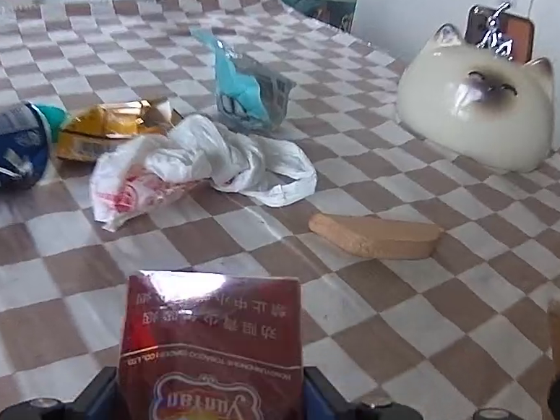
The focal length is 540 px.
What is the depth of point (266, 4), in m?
0.857
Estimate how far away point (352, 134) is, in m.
0.487
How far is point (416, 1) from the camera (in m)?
1.254
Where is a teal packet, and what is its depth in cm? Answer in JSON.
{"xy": [253, 93], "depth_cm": 40.6}
